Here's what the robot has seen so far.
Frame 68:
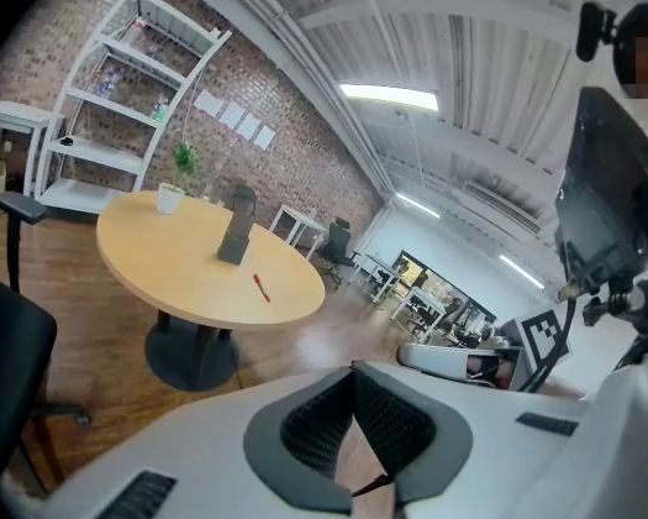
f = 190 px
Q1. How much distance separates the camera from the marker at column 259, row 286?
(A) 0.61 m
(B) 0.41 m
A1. (A)

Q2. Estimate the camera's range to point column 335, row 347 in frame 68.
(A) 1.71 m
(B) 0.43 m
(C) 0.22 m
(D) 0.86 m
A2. (A)

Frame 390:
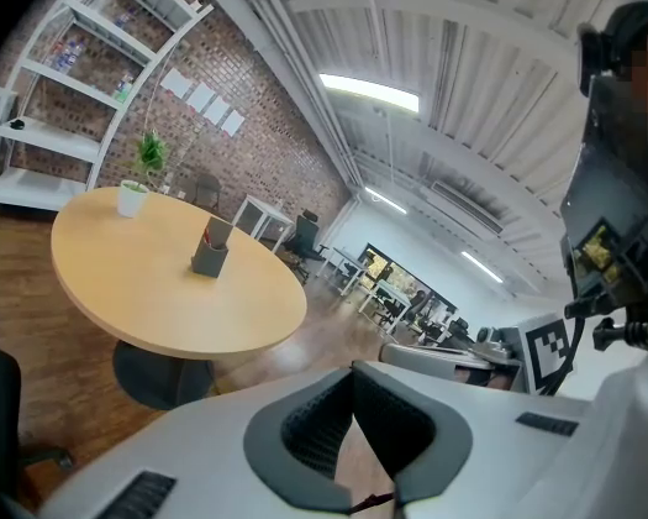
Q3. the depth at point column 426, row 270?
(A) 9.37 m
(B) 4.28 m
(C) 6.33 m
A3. (B)

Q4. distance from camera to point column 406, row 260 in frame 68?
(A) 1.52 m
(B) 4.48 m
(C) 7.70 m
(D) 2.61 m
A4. (B)

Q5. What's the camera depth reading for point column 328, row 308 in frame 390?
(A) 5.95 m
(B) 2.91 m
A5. (B)

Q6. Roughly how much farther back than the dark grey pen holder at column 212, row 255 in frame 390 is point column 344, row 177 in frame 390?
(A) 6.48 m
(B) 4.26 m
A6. (B)

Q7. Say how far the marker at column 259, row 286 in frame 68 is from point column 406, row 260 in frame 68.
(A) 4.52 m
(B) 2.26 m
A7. (A)

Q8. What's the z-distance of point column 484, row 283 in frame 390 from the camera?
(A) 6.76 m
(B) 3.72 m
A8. (B)

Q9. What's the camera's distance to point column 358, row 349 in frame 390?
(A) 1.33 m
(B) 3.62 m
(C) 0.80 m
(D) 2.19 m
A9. (D)

